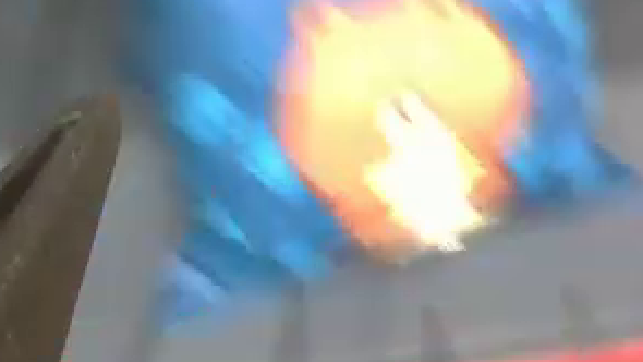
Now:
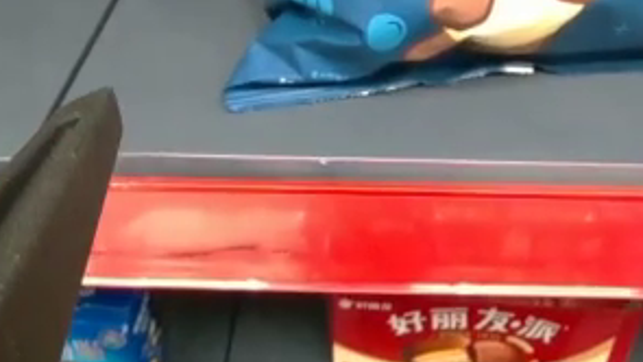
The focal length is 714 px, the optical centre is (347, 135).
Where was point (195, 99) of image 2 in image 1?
[125, 310]
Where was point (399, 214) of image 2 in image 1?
out of view
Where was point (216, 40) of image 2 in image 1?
[136, 220]
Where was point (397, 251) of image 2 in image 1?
out of view
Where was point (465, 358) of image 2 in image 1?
out of view
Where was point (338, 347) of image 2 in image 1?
out of view
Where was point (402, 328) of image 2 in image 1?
hidden
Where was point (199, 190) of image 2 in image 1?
out of view
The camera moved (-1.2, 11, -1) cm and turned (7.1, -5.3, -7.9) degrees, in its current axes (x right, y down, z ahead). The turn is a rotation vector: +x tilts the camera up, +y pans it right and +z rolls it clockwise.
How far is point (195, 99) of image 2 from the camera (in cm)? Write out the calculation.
Same point in image 1: (125, 310)
Lens distortion: small
Corrected for the turn = (125, 310) rotated by (-7.1, 5.3, 7.9) degrees = (161, 372)
Disparity in y = 372 - 99 = 273 px
Pixels from centre = 372 - 135 = 237 px
Depth = (focal length * move down - pixels from centre * move ahead) / disparity = (714 * 11 - 237 * (-1)) / 273 = (7854 - (-237)) / 273 = 8091 / 273 = 29.6 cm
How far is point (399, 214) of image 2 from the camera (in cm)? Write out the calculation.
Same point in image 1: out of view, so can't triangulate
Depth by eye: about 25.4 cm
